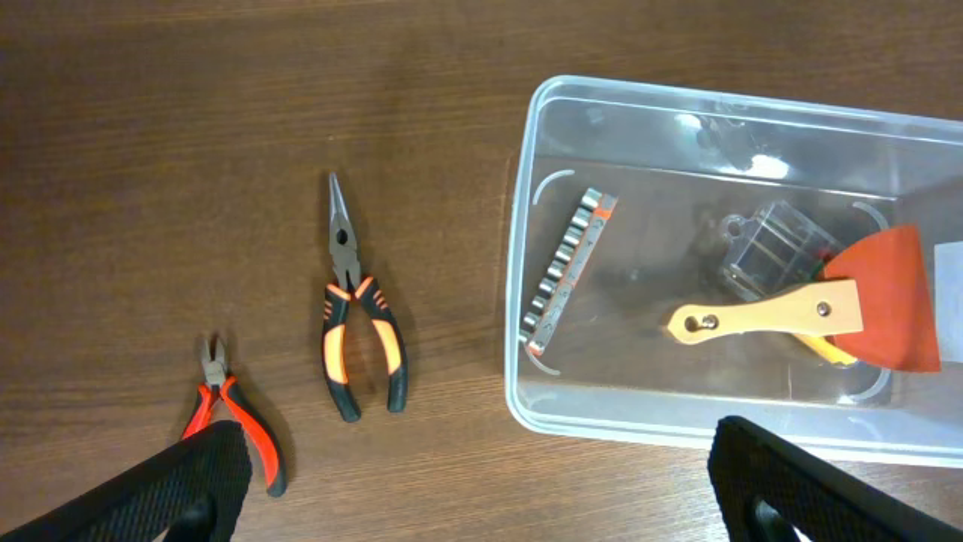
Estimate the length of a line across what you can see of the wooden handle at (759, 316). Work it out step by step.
True span ≈ 12.6 cm
Edges: (667, 328), (858, 304)
Span in the image = sqrt((858 - 667)^2 + (328 - 304)^2) = 193 px
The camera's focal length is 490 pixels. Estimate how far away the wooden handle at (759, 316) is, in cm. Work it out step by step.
Distance from the camera = focal length * true span / span in the image = 490 * 12.6 / 193 = 32.0 cm
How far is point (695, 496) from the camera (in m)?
0.340
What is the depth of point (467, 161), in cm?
35.3
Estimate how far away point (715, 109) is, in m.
0.275
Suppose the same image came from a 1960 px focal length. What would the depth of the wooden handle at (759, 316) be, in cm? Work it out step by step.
Distance from the camera = focal length * true span / span in the image = 1960 * 12.6 / 193 = 128.0 cm
